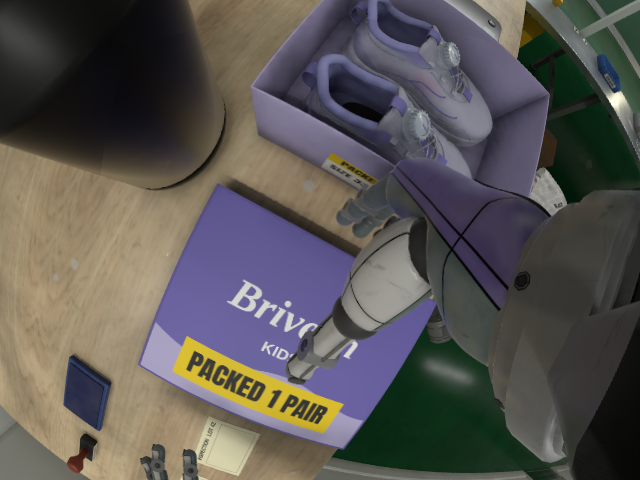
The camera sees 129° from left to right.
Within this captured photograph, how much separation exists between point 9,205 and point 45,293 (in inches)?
6.24

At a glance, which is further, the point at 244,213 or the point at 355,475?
the point at 355,475

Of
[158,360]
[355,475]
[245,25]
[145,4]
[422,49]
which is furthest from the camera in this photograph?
[355,475]

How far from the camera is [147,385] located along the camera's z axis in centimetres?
29.3

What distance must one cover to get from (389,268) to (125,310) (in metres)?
0.34

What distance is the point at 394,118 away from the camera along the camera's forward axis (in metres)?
0.22

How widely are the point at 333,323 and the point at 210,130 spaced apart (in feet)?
0.68

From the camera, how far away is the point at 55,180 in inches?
10.32

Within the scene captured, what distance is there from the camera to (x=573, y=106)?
0.95 meters

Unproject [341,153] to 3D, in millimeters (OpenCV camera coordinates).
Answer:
(19, -75, 238)

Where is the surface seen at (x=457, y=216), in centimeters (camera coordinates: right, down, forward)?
(3.7, -0.6, 7.1)

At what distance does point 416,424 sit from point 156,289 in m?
1.64

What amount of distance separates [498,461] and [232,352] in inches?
104.12

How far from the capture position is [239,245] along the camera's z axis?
0.907 feet

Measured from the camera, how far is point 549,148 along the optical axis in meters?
1.20

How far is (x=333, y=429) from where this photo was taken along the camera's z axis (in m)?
0.30

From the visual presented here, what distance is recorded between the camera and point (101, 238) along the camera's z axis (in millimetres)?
279

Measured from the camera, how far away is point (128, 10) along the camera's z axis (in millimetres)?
68

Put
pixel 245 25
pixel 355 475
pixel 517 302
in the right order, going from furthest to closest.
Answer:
1. pixel 355 475
2. pixel 245 25
3. pixel 517 302

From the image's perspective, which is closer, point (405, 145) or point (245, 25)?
point (405, 145)

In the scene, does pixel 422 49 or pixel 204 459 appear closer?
pixel 422 49

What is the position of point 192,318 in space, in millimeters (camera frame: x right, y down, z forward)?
(-135, 83, 271)

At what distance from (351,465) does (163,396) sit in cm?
148.2
